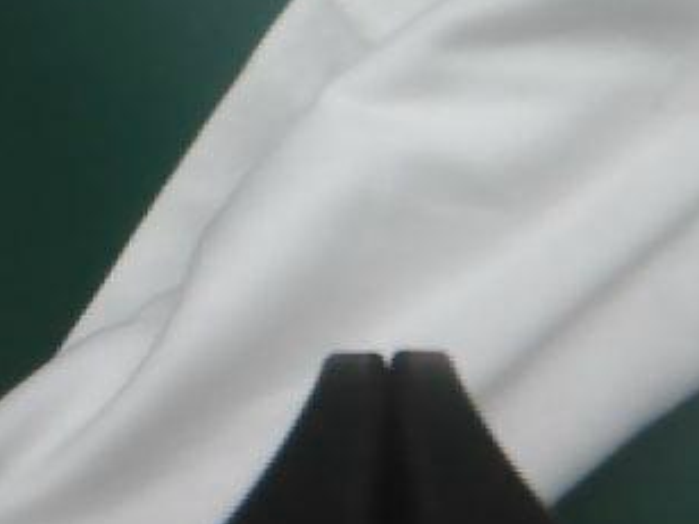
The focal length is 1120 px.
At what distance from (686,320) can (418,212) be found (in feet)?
0.207

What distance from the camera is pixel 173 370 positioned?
26.4 cm

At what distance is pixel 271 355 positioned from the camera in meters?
0.263

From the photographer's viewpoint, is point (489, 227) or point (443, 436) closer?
point (443, 436)

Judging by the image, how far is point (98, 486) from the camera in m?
0.275

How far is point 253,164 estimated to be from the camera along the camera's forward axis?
0.883 ft

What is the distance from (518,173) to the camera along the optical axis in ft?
0.818

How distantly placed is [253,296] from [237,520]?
172 mm

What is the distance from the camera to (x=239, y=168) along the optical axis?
0.270 m

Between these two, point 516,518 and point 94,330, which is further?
point 94,330

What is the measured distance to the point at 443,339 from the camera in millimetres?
252

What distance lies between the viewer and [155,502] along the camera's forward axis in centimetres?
27.4

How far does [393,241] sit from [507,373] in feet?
0.126

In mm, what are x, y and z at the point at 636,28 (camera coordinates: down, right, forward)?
(-52, 64, 246)

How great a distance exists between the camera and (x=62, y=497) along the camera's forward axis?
27.6 cm

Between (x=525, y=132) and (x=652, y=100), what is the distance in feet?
0.097

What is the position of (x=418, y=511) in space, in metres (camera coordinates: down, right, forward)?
(0.019, 0.005, 0.088)

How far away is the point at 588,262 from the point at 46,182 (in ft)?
0.441

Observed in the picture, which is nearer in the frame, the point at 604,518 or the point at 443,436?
the point at 443,436

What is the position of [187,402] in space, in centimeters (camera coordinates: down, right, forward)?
(3.2, -3.7, 26.7)

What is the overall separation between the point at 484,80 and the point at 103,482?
0.428ft
